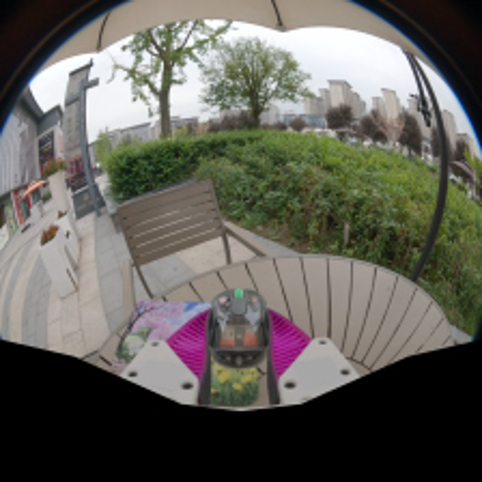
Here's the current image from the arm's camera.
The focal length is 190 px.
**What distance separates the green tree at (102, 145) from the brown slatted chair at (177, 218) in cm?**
~492.0 centimetres

